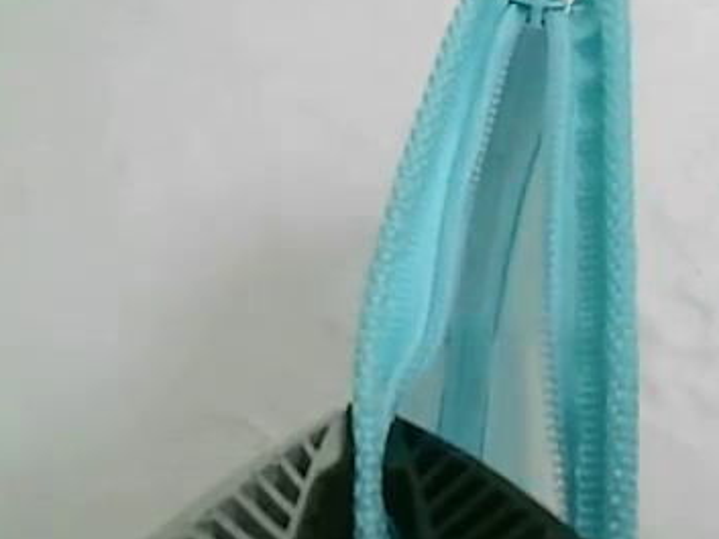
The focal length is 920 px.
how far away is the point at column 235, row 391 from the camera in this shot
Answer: 14.8 inches
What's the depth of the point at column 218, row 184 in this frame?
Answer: 16.5 inches
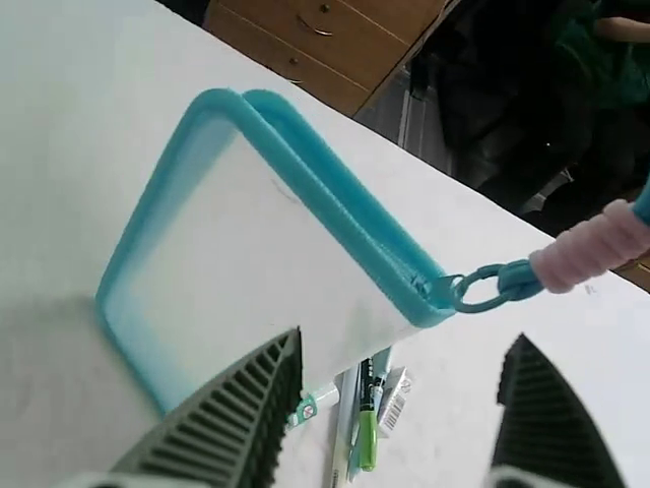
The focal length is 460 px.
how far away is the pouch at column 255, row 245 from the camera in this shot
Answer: 8.2 inches
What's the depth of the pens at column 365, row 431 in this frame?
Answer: 13.9 inches
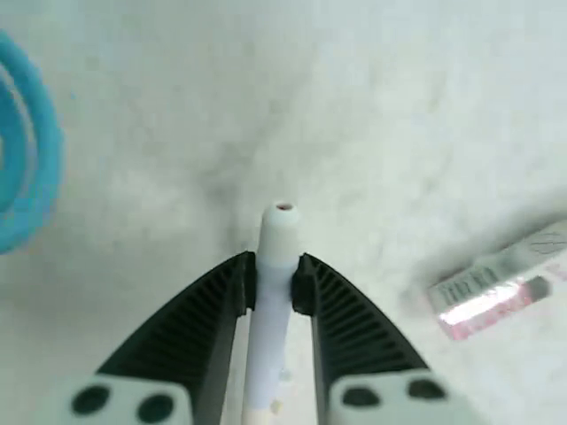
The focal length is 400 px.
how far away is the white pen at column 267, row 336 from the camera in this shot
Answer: 5.6 inches
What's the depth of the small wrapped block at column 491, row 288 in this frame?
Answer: 5.9 inches
